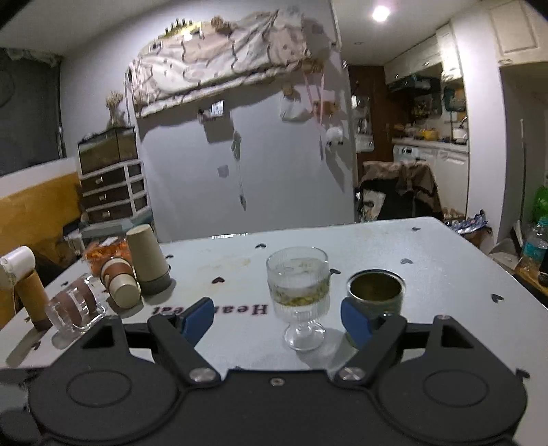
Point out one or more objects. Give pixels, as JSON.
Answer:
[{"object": "upright ribbed stemmed glass", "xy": [299, 295]}]

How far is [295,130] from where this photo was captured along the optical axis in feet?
3.736

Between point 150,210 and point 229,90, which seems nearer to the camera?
point 229,90

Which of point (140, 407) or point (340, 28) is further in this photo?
point (340, 28)

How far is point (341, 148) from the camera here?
115.9 centimetres

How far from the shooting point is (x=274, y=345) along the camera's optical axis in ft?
1.046

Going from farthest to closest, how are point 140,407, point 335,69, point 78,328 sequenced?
point 335,69 → point 78,328 → point 140,407

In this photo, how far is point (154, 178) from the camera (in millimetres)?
1241

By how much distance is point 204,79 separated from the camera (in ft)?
3.310

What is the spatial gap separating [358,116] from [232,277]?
3.132 metres

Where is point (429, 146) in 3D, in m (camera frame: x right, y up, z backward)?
(1.427, 0.876, -2.021)

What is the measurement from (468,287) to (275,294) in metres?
0.340

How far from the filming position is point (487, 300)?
1.004 feet

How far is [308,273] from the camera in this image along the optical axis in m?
0.263

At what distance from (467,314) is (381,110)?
10.804ft

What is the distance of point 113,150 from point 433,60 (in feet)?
8.344

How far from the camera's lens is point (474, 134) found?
1.298 metres

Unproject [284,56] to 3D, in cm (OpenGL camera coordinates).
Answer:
(1.9, 84.1, -96.2)
